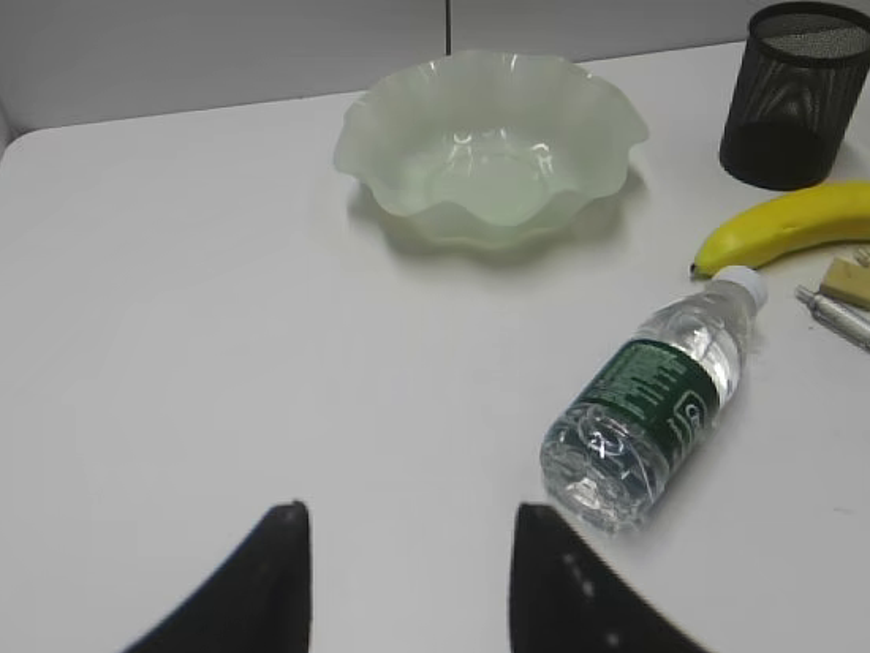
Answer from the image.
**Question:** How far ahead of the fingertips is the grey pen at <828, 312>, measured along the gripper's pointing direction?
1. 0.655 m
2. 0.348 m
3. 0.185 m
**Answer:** 2

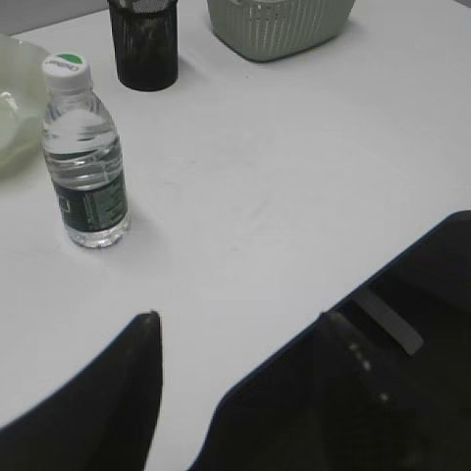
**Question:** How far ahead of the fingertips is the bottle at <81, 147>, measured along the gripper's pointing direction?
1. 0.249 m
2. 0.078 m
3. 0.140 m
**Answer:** 1

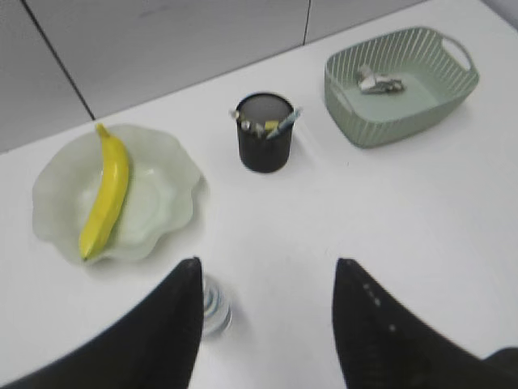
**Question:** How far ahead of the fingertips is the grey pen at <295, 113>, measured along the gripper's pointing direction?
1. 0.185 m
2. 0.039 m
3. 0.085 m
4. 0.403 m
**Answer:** 4

